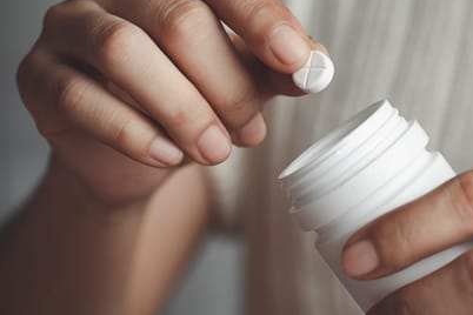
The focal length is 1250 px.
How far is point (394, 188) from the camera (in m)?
0.341
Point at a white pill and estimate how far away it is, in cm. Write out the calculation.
Pixel: (314, 73)
Opposite edges: (301, 88), (327, 55)
Span in the image = sqrt((327 - 301)^2 + (88 - 55)^2) = 42 px
Real span ≈ 1.2 cm
Distance from the camera = focal length * real span / span in the image = 1250 * 1.2 / 42 = 35.7 cm
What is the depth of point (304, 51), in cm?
35.6
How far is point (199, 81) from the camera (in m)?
0.369
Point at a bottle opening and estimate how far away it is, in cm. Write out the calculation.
Pixel: (331, 141)
Opposite edges: (280, 179), (386, 101)
Span in the image = sqrt((386 - 280)^2 + (179 - 101)^2) = 132 px
Real span ≈ 3.8 cm
Distance from the camera = focal length * real span / span in the image = 1250 * 3.8 / 132 = 36.0 cm
